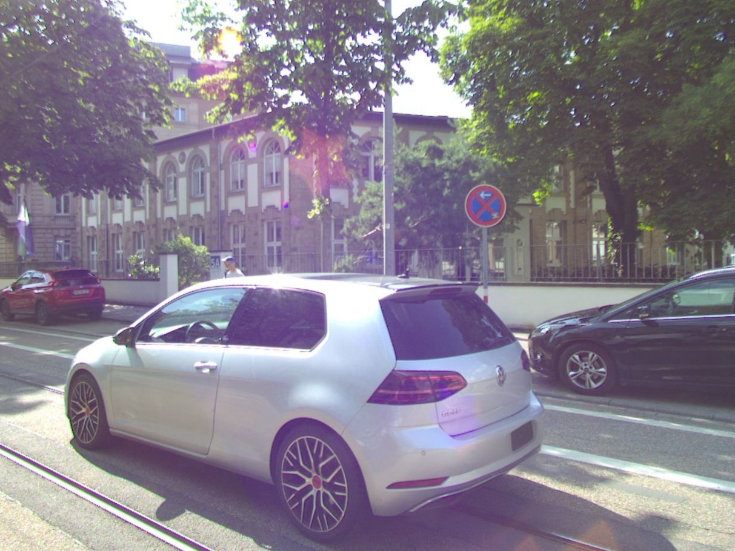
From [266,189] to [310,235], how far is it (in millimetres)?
3361

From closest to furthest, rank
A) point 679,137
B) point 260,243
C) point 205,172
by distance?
point 679,137
point 260,243
point 205,172

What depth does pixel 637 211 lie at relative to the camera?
72.1ft

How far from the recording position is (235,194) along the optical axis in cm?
2795

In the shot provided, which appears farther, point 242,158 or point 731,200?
point 242,158

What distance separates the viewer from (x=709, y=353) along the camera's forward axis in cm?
669

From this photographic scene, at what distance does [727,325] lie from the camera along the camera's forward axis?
663 cm

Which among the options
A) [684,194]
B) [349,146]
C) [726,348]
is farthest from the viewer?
[684,194]

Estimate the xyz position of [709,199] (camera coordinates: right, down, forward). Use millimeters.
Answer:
(9625, -2111, 18035)

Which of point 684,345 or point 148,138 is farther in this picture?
point 148,138

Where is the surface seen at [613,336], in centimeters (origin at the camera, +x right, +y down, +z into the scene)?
(284, 69, 733)

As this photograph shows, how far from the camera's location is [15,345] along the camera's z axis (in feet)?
40.3

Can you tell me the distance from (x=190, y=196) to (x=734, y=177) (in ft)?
75.8

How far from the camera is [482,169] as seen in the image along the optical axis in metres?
19.7

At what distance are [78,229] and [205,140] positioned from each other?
45.9 feet

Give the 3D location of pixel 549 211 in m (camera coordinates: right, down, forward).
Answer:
(8.89, -3.08, 30.64)

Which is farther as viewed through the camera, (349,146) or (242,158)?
(242,158)

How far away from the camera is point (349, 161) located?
35.4 ft

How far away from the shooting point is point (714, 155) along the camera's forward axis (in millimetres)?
17822

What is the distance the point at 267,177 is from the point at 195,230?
584 centimetres

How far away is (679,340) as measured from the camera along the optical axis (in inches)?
269

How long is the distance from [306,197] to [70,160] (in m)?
9.31

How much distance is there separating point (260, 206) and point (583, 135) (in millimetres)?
13842
